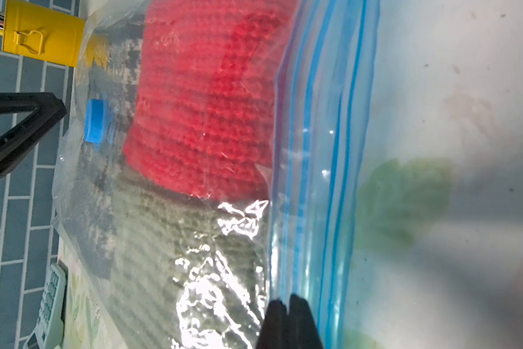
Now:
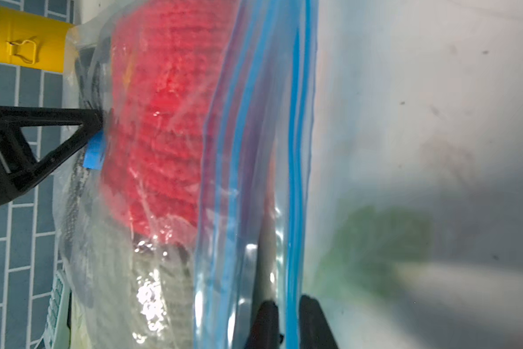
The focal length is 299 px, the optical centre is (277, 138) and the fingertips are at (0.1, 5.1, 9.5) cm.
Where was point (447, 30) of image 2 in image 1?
out of view
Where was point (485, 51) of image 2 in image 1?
[502, 14]
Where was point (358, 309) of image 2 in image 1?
[380, 255]
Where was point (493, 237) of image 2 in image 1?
[509, 175]
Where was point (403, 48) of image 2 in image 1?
[427, 17]
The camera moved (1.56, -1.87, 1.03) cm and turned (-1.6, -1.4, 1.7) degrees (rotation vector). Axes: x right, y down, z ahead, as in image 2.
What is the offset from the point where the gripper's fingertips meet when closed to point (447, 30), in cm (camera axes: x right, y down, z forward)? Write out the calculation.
In image 1: out of view, so can't triangulate
Depth: about 8.6 cm
Right of the camera: about 4.9 cm
Down from the camera: about -2.9 cm
Offset = (right, down, depth) - fingertips = (4.9, -2.9, 8.6) - (0.1, 5.1, 9.5) = (4.8, -8.0, -0.9) cm
Between the fingers? no
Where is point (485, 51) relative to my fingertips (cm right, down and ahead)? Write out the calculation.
In image 1: (502, 14)
Lens distortion: small
With the camera's turn undone = (502, 14) rotated by (1.6, 1.4, -1.7) degrees = (513, -5)
Parallax in y = -5 - 51 = -56 px
Pixels from centre = -5 - 138 = -143 px
Depth = (focal length * move down - pixels from centre * move ahead) / parallax = (299 * (-1.87) - (-143) * 1.03) / (-56) = (-559.13 - (-147.29)) / (-56) = -411.84 / (-56) = 7.4 cm
Right of the camera = (x - centre x) * depth / focal length = (485 - 277) * 7.4 / 299 = 5.1 cm
Down from the camera = (y - centre y) * depth / focal length = (51 - 138) * 7.4 / 299 = -2.2 cm
Offset = (right, down, depth) - fingertips = (5.1, -2.2, 7.4) - (0.1, 5.1, 9.5) = (5.0, -7.3, -2.1) cm
Between the fingers? no
